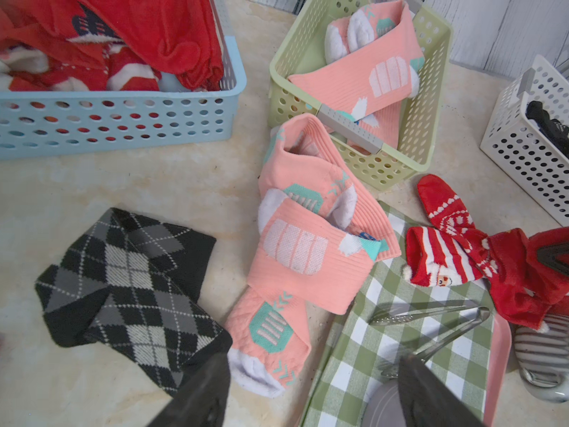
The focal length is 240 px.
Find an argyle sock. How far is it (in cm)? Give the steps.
Position in the image: (128, 288)
Edges: (62, 258), (222, 329)
Size in pixels = sqrt((222 - 62)^2 + (329 - 258)^2) = 175 px
Real size ≈ 14.5 cm
Distance from the camera = focal length * real size / size in pixels = 240 * 14.5 / 175 = 19.9 cm
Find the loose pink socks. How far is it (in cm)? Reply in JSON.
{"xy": [304, 237], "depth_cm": 22.5}
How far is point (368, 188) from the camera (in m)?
0.348
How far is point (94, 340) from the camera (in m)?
0.199
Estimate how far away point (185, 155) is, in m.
0.276
